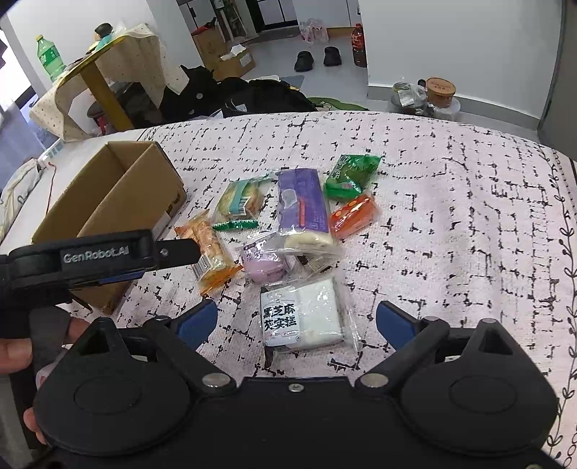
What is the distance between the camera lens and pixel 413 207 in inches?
9.55

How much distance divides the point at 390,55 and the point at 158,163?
116.0cm

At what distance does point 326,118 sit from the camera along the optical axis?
358mm

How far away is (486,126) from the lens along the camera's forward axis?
0.927 m

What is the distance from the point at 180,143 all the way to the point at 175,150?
1.5cm

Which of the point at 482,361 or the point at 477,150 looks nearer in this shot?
the point at 482,361

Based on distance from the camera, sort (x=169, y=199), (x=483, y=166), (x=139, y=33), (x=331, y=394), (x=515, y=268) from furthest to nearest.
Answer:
1. (x=139, y=33)
2. (x=169, y=199)
3. (x=483, y=166)
4. (x=515, y=268)
5. (x=331, y=394)

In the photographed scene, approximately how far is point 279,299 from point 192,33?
2158mm

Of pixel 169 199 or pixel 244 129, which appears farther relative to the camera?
pixel 244 129

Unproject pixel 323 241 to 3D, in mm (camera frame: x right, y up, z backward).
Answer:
(21, -3, -211)

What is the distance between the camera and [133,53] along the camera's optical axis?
847 mm

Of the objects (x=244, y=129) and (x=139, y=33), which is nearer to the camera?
(x=244, y=129)

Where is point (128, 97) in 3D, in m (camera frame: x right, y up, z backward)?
(-0.943, 0.788, -1.143)

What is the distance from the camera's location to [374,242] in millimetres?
234

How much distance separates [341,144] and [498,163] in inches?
7.67

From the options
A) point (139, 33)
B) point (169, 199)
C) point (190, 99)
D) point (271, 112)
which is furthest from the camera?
point (190, 99)

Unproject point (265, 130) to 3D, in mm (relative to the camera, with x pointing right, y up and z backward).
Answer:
(-45, 159, -377)

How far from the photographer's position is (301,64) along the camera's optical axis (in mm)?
1472

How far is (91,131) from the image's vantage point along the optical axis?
1.203m

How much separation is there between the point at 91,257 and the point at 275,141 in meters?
0.305

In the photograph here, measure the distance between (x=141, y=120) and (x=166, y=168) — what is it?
1437 mm

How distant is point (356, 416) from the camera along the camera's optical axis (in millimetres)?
45

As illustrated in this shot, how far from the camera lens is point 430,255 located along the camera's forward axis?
212 millimetres
